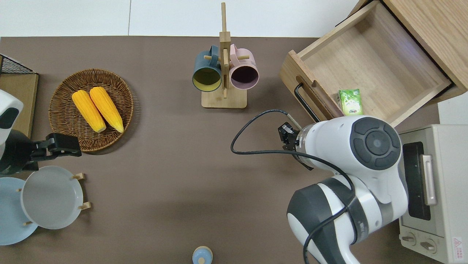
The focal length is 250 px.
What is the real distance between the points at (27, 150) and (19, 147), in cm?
1.4
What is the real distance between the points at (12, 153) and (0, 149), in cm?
2.9
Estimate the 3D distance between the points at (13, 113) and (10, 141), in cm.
5.0
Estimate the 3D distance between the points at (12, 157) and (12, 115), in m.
0.068
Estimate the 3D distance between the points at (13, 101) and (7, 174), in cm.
12.7
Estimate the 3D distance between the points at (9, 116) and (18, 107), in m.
0.015
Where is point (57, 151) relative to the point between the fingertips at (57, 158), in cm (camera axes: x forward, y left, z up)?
-5.9, -4.1, 2.0
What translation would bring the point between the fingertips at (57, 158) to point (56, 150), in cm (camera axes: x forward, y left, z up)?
-6.0, -4.1, 2.0
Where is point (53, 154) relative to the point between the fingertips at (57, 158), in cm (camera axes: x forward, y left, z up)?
-6.6, -3.9, 1.3
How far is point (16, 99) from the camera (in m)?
0.350
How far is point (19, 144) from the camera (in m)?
0.387
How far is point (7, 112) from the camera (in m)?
0.342
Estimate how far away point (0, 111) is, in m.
0.336
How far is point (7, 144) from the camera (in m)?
0.366
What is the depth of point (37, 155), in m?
0.433
